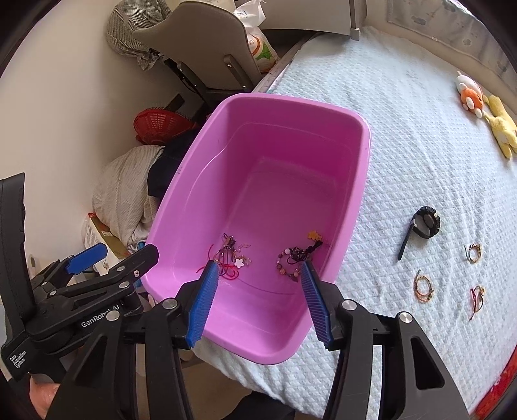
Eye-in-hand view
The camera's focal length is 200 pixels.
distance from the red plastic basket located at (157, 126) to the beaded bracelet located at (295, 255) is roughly 87.0 centimetres
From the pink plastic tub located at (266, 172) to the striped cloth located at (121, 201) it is 71.0 centimetres.
